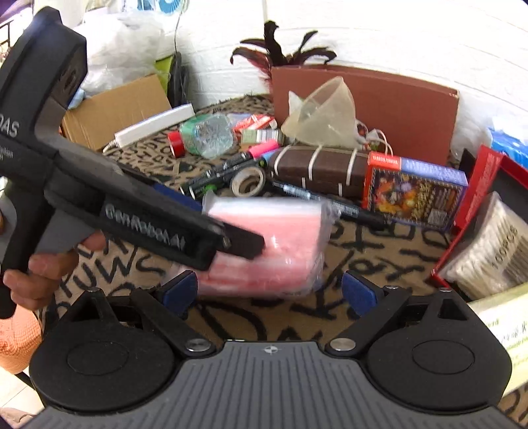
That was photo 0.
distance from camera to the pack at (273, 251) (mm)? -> The depth is 154 mm.
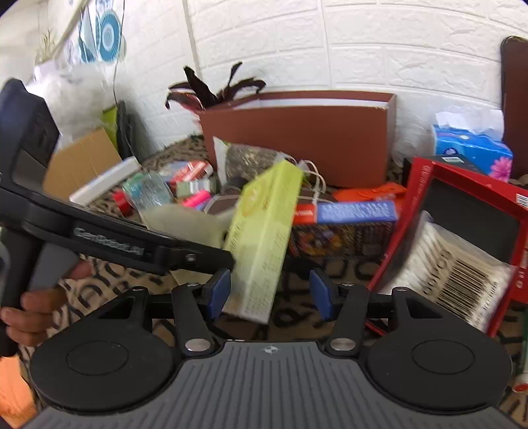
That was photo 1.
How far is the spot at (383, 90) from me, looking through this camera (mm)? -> 360 mm from the camera.
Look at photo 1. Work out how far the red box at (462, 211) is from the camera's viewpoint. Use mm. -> It's roughly 148 mm from the lens.
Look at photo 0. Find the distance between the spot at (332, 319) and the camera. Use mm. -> 144 mm or so.
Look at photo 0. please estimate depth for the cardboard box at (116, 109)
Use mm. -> Somewhere near 543 mm.
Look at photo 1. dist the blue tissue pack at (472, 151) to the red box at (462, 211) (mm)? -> Best guess: 188 mm.
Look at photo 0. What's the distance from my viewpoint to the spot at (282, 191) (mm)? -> About 250 mm.
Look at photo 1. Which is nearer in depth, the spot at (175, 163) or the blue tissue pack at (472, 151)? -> The blue tissue pack at (472, 151), by the look of it.
